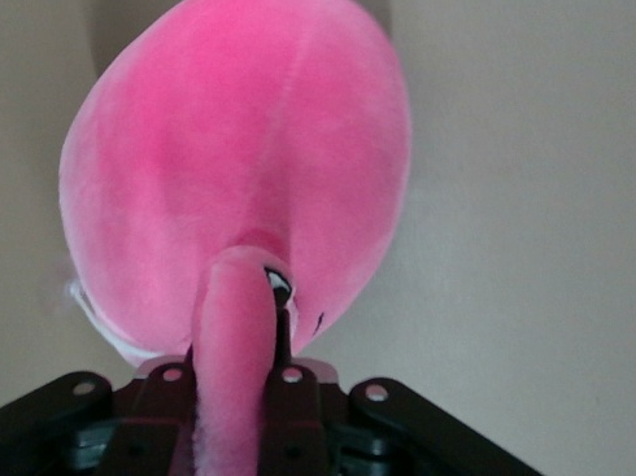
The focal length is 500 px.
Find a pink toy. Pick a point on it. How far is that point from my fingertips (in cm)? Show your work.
Where the fingertips would meet: at (244, 360), depth ≈ 16.4 cm
Pink toy: at (240, 151), depth ≈ 16.8 cm
Ahead = object depth - fingertip depth = 16.8 - 16.4 = 0.4 cm
Right of the fingertips ≈ -0.2 cm
Down from the fingertips ≈ -6.9 cm
Distance = √(ahead² + right² + down²) = √(0.4² + (-0.2)² + (-6.9)²) = 6.9 cm
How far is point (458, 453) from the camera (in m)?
0.092
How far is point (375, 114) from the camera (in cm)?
19.9
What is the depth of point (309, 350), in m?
0.352
